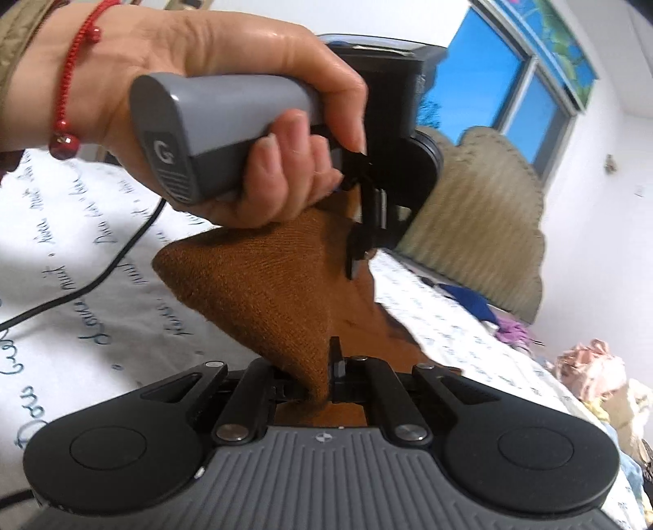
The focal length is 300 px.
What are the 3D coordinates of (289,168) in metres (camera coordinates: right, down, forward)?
(-0.013, -0.041, 0.114)

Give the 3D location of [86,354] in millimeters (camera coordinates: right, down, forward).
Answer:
(-141, 50, 136)

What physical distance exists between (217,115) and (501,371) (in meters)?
0.58

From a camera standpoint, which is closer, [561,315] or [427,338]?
[427,338]

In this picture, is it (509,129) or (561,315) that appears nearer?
(509,129)

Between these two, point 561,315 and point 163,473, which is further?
point 561,315

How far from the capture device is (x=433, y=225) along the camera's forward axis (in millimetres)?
1264

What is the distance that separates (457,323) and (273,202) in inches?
21.69

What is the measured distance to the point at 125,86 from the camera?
0.07m

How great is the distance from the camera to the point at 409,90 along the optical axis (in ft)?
0.47

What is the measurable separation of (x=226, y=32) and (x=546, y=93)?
2.02 meters

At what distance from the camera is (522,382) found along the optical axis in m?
0.48

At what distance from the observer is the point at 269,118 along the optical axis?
105 mm

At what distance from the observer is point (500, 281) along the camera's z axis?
61.50 inches

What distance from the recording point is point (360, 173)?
0.19 meters

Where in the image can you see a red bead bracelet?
(65, 144)

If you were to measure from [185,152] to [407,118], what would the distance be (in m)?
0.13

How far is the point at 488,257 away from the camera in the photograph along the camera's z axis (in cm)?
144.2
